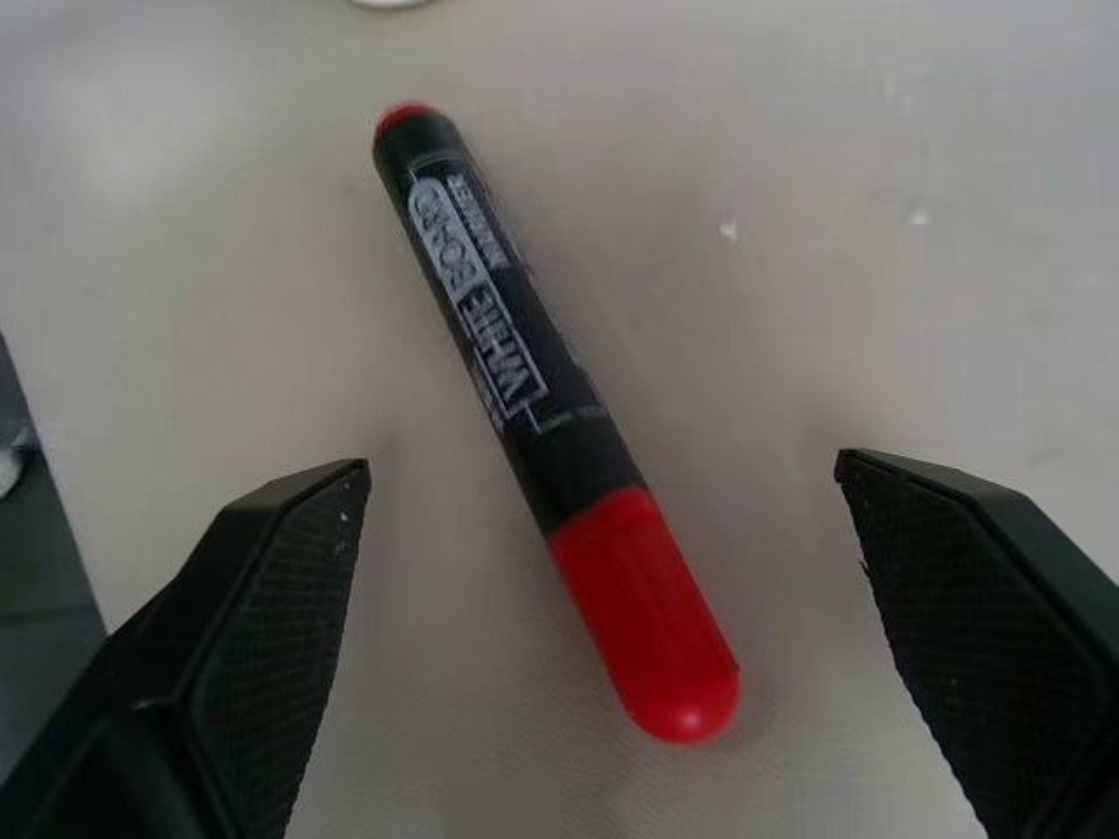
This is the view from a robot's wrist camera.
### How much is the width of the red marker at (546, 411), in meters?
0.019

